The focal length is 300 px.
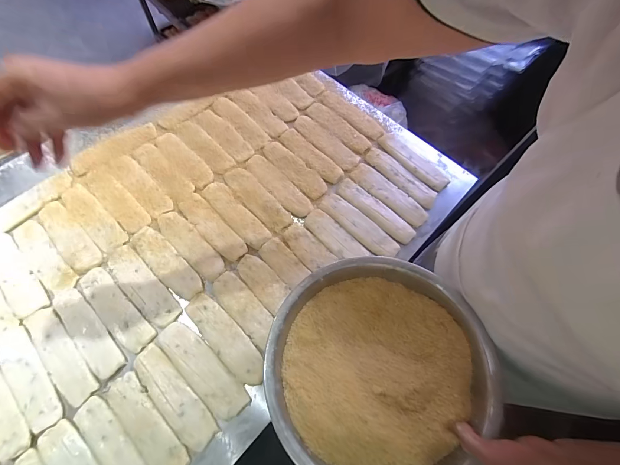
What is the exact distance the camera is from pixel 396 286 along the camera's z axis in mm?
526

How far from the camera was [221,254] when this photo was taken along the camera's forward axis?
0.598m

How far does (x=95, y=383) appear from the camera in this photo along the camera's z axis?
49.5cm

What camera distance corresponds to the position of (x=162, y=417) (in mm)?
475

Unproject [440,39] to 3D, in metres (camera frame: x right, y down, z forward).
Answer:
(0.122, -0.181, 0.277)

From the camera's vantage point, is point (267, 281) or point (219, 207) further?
point (219, 207)

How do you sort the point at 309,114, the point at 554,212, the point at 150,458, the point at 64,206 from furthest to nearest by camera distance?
the point at 309,114 → the point at 64,206 → the point at 150,458 → the point at 554,212

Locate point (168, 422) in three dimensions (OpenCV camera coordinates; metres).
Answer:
(-0.226, 0.304, 0.473)

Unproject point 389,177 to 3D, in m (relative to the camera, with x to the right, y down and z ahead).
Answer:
(0.188, -0.130, 0.703)

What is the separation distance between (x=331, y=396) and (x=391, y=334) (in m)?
0.142

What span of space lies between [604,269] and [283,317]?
38.5cm

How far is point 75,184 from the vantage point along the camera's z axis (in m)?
0.655

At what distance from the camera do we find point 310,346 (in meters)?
0.490

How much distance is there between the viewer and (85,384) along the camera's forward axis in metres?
0.492

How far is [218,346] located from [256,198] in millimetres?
312

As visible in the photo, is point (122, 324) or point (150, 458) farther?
point (122, 324)

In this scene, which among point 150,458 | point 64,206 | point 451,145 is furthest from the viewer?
point 451,145

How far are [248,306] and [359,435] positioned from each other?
0.274m

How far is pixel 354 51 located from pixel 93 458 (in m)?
0.674

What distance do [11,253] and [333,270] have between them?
0.634 metres

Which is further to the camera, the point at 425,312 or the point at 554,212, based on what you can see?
the point at 425,312

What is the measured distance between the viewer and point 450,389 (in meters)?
0.438

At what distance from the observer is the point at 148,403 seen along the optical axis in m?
0.480
